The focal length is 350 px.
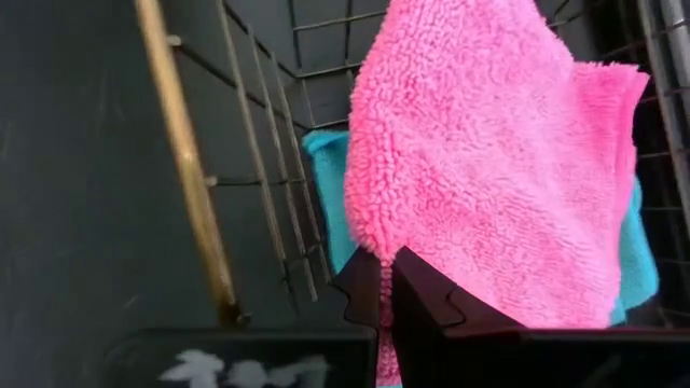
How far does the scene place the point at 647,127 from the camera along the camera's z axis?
0.202 metres

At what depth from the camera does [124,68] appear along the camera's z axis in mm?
186

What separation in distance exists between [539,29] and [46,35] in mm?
240

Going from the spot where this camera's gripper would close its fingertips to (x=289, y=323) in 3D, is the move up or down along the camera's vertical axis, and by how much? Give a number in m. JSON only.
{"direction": "down", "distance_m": 0.051}

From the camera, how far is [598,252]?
0.456 feet

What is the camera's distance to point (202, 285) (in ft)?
0.619

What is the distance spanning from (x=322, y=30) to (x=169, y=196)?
12.5 centimetres

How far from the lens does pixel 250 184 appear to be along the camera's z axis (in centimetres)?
19.1

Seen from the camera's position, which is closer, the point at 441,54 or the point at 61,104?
the point at 441,54

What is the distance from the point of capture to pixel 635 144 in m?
0.207

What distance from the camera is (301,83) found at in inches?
7.66

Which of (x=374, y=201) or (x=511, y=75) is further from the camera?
(x=511, y=75)

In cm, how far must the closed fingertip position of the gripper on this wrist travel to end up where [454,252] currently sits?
2.7

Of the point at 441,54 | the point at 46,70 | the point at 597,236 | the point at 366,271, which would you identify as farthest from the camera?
the point at 46,70

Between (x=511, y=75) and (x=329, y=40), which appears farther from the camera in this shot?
(x=329, y=40)

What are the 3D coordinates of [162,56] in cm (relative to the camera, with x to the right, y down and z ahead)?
(-3.8, -2.9, 7.1)

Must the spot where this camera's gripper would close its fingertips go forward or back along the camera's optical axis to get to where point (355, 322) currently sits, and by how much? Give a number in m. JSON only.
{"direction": "back", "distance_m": 0.051}

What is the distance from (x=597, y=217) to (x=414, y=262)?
0.350 ft

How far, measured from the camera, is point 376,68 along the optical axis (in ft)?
0.355

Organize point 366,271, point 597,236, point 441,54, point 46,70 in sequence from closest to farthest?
point 366,271 < point 441,54 < point 597,236 < point 46,70

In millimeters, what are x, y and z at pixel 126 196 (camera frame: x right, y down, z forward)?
(-118, 0, 185)

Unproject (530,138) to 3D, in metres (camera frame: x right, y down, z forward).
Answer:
(0.073, -0.023, 0.137)

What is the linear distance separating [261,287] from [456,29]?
15.5cm

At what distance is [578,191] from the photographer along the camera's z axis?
0.146 meters

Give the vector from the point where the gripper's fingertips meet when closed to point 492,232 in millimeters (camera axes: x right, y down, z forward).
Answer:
(41, -6, 14)

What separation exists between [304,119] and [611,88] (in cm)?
14.6

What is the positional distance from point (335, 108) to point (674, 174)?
0.656 feet
